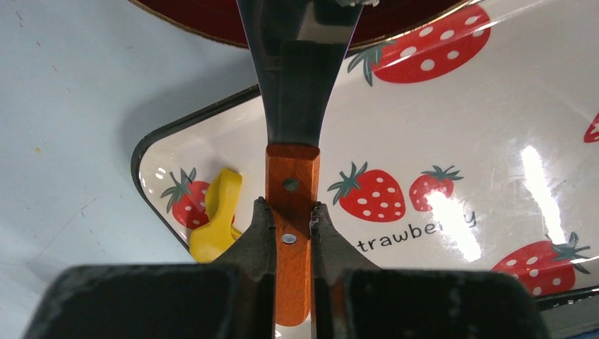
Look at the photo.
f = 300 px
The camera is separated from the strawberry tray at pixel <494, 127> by 201 millimetres.
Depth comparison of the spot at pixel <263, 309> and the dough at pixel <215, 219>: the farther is the dough at pixel <215, 219>.
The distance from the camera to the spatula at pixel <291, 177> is 125 millimetres.
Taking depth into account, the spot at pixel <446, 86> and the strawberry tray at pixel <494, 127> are 47 millimetres apart.
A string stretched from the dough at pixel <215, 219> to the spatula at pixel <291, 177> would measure 133 millimetres.
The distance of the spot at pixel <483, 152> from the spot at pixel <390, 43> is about 105 millimetres.
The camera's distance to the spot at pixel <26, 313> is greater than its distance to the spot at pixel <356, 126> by 145 millimetres.
